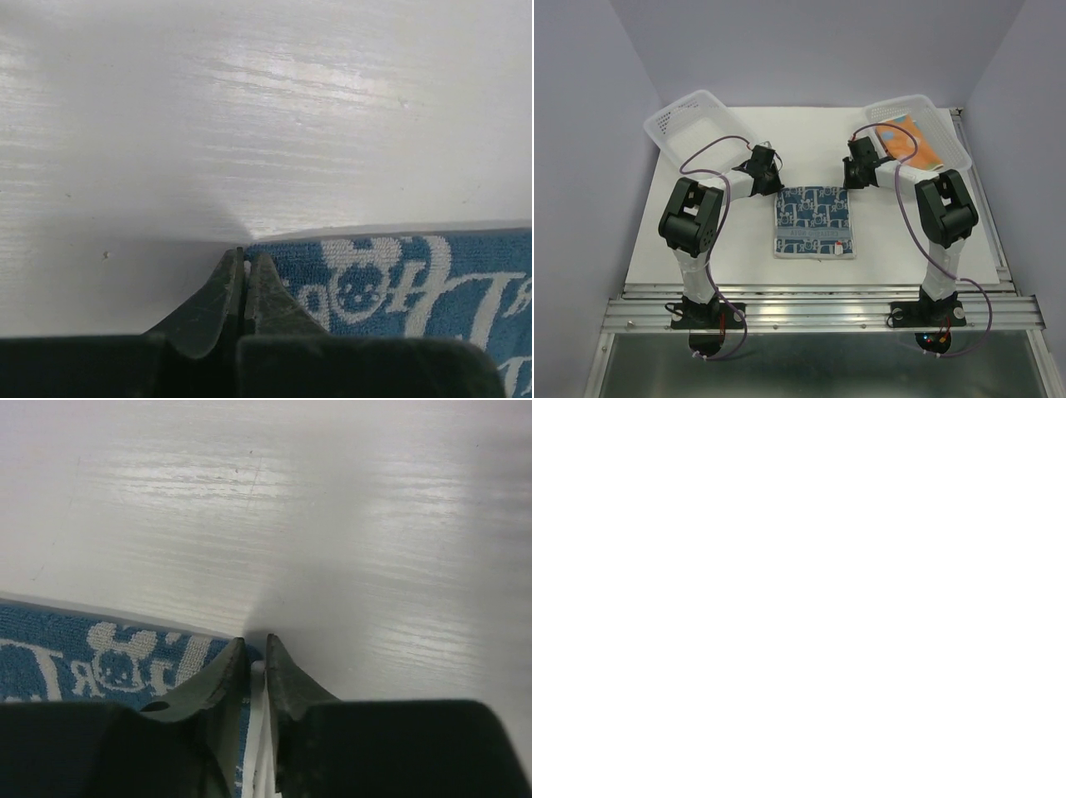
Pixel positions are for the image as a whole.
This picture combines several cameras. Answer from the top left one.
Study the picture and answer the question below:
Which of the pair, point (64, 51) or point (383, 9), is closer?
point (64, 51)

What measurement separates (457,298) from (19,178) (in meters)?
0.178

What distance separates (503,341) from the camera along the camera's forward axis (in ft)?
0.678

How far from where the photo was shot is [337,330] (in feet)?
0.542

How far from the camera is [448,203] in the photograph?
0.585 ft

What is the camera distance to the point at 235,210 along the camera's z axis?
0.474ft

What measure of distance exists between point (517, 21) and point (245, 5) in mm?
113

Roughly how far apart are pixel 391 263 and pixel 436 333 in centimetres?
5.0

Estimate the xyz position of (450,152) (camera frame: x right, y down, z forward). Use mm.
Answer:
(76, -19, 171)

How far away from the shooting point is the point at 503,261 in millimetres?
189

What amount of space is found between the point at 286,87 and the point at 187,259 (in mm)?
67

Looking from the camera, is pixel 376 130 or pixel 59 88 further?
pixel 376 130

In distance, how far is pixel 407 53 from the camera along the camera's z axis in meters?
0.151

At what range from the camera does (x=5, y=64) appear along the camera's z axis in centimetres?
11.0

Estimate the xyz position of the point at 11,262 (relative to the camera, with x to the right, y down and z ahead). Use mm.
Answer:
(-77, 19, 123)

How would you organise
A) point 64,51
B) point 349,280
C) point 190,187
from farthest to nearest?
point 349,280 > point 190,187 > point 64,51

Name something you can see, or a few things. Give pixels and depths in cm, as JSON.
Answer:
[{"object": "towel", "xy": [435, 283], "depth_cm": 17.6}]

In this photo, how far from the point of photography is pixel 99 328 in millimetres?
139
